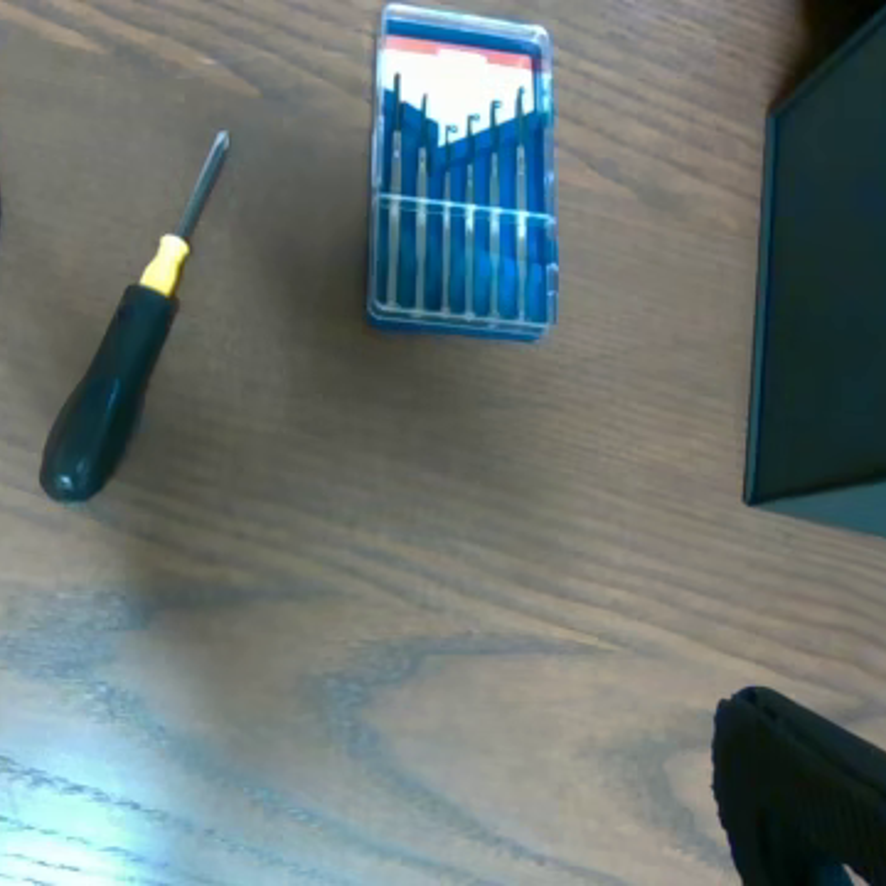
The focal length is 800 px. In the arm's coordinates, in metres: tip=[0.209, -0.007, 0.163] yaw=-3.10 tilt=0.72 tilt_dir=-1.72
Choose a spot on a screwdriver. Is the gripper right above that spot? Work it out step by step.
Screwdriver: pixel (89, 434)
Going straight down, the gripper lands at: (237, 672)
Gap right in the image ≈ -0.051 m
Gap up in the image ≈ 0.074 m
Image right, in the arm's axes = (cos(yaw), sin(yaw)) = (cos(-3.10), sin(-3.10)) = (-0.999, -0.042)
Image up, in the arm's axes = (-sin(yaw), cos(yaw)) = (0.042, -0.999)
Move = gap right × image right + gap up × image up = -0.051 × (-0.999, -0.042) + 0.074 × (0.042, -0.999) = (0.054, -0.072) m
New position = tip + move = (0.209, -0.007) + (0.054, -0.072) = (0.263, -0.079) m
Distance to move = √(0.054² + (-0.072)²) = 0.090 m
Lined up (within 0.02 m)? 0.090 ≥ 0.02, so no
